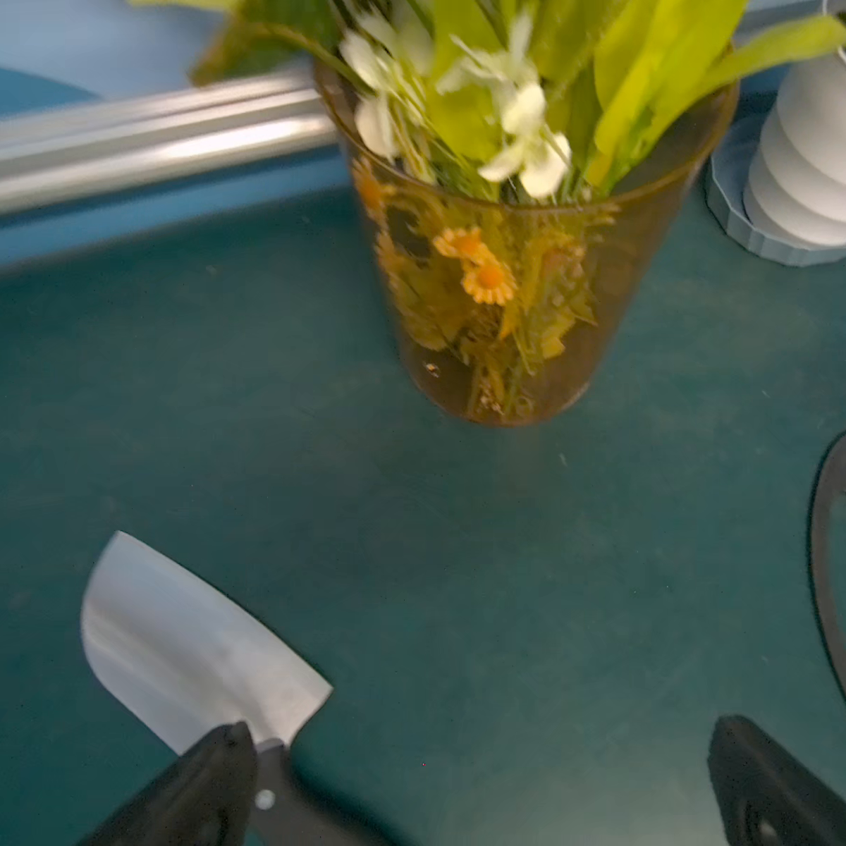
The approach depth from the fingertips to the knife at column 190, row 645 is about 12 centimeters.
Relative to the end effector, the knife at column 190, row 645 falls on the left.
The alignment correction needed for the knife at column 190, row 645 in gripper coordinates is 16 centimeters left and 11 centimeters down.
